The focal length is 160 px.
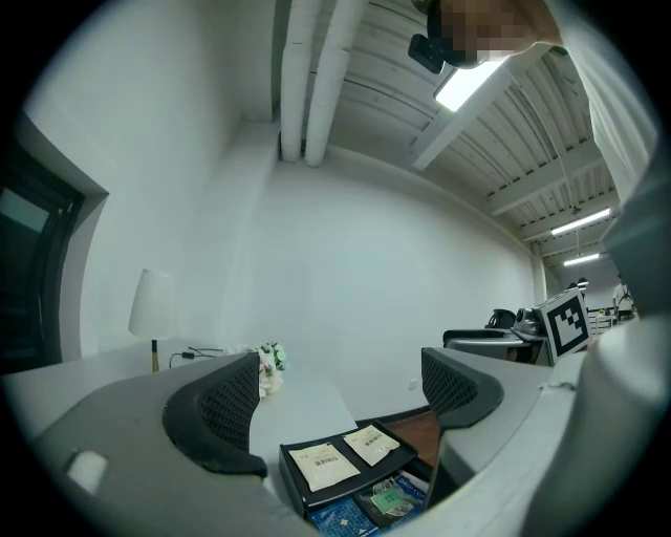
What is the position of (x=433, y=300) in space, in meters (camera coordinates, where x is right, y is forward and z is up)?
(0.909, 1.341, -0.298)

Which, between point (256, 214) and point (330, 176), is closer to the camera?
point (256, 214)

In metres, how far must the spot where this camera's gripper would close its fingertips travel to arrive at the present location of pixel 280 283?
1.056

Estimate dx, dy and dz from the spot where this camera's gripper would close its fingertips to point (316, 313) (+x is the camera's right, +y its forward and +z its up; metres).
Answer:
(-0.158, 0.996, -0.264)

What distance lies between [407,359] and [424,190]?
173.7cm

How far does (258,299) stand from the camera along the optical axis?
1.030 m

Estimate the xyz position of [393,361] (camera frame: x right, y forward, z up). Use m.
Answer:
(0.473, 1.170, -0.773)

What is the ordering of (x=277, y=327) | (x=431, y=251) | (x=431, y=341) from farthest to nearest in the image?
(x=431, y=251), (x=431, y=341), (x=277, y=327)

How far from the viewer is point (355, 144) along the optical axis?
1308 mm

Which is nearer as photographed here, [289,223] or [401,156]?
[289,223]

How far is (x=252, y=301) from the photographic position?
40.06 inches

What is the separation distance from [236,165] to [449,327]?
2346 mm

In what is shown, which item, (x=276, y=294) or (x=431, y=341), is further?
(x=431, y=341)

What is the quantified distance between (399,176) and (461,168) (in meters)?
0.961

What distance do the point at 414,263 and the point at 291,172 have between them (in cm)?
136.8

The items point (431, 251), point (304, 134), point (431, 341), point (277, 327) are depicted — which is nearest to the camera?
point (277, 327)

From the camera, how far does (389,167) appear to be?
54.71 inches

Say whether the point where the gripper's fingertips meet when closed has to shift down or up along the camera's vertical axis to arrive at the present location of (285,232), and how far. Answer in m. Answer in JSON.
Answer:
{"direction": "up", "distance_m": 0.331}

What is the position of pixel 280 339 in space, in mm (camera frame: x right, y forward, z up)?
(-396, 1020, -494)

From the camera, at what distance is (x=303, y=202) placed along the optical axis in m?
1.216

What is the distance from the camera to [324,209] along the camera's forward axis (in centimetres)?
124.6

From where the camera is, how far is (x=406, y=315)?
125.7 centimetres

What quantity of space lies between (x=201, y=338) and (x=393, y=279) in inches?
55.89

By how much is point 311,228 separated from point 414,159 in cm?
134.5

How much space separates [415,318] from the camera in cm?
127.2

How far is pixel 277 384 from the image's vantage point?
1.597ft

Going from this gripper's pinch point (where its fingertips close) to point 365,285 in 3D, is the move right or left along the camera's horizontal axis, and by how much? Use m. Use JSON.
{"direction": "right", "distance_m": 0.214}
